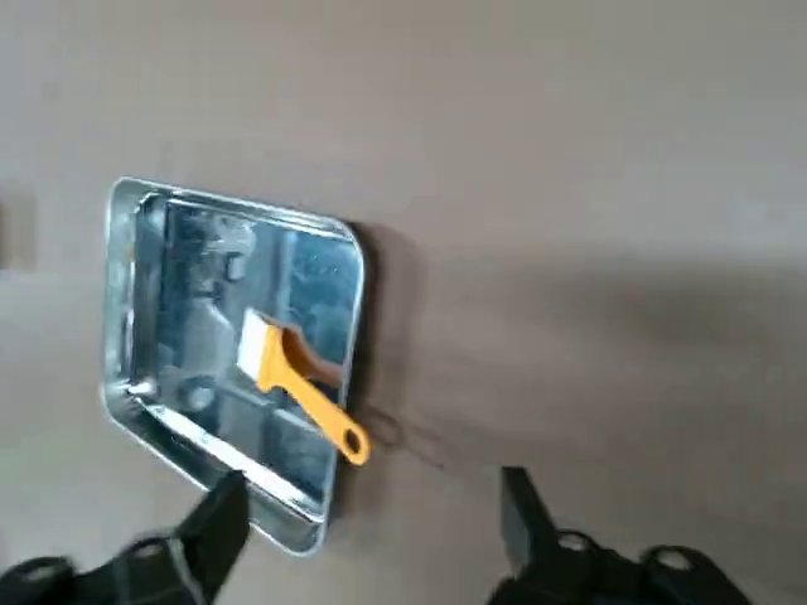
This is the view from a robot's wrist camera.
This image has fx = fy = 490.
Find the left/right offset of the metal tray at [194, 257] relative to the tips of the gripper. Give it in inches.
6.0 left
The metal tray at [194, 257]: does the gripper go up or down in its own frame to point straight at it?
up
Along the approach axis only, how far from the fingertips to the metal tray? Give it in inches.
8.7
